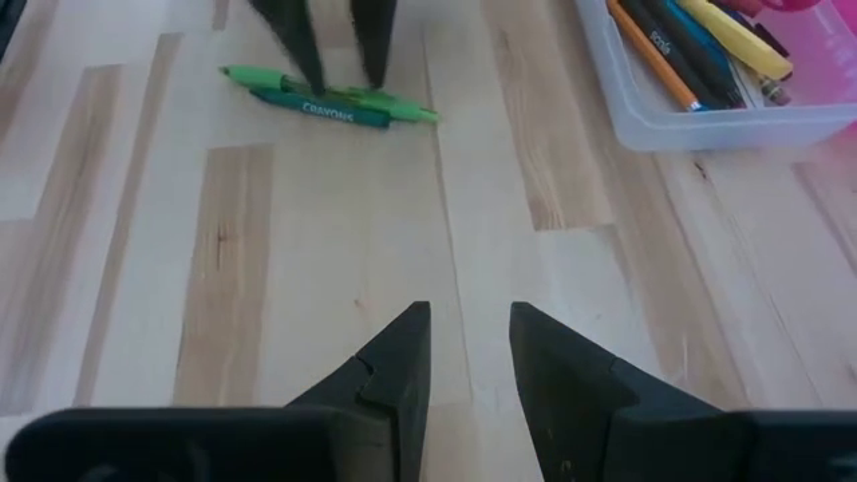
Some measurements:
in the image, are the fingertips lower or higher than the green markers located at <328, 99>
lower
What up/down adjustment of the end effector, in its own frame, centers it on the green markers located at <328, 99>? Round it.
up by 5 centimetres
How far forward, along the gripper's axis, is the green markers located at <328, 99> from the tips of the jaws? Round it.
18 centimetres
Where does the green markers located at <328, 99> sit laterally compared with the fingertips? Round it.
left by 7 centimetres
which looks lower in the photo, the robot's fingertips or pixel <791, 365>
pixel <791, 365>
